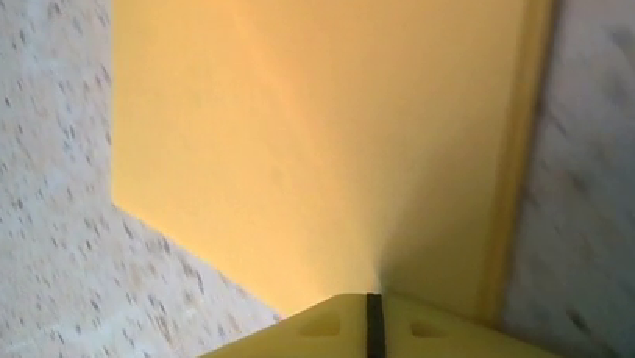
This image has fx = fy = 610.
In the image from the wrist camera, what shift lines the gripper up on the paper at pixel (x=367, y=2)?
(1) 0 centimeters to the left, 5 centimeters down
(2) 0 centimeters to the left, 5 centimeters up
2
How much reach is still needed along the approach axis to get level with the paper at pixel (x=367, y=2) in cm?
1 centimeter.
